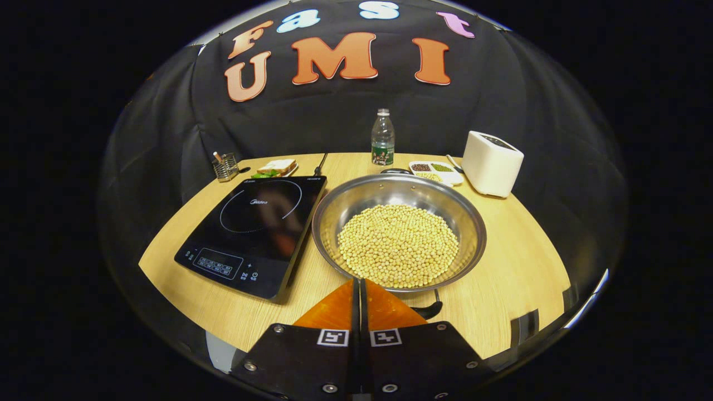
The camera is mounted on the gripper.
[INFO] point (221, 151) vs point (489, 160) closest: Point (489, 160).
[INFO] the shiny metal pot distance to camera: 32.6 centimetres.
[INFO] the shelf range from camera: Not in frame.
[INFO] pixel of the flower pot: No flower pot visible.
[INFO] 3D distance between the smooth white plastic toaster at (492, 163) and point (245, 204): 54.6 centimetres.
